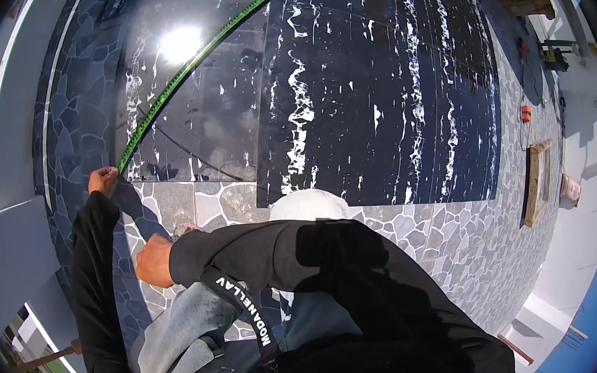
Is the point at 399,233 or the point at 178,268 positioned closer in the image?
the point at 178,268

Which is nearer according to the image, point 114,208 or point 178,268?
point 178,268

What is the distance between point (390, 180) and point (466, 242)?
64.3cm

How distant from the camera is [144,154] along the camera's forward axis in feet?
1.562

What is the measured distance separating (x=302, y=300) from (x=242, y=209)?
0.309 m

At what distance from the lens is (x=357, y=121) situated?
593 mm

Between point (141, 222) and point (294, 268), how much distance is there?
0.508m

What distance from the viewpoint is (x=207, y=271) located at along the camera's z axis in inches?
9.79

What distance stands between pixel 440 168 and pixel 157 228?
0.948 metres

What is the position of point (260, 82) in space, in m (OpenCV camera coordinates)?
(-0.095, -0.260, 0.515)

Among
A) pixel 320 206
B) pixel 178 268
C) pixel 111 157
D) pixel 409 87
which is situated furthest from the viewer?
pixel 409 87

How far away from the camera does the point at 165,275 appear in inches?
10.07

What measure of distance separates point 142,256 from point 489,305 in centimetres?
236.3

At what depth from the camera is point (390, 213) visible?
2.249 ft

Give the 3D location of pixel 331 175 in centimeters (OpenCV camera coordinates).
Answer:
(8.8, -3.0, 60.1)

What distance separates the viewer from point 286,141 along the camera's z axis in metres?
0.560

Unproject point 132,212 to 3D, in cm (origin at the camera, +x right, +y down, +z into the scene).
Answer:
(-46.7, 7.0, 50.1)

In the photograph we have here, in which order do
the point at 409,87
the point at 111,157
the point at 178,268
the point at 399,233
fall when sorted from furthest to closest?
1. the point at 399,233
2. the point at 409,87
3. the point at 111,157
4. the point at 178,268

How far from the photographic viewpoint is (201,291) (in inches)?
14.26

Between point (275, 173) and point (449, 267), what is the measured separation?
93.4 cm

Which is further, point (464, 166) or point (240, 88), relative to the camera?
point (464, 166)

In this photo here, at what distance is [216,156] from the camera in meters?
0.528

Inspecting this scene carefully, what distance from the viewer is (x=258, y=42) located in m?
0.490
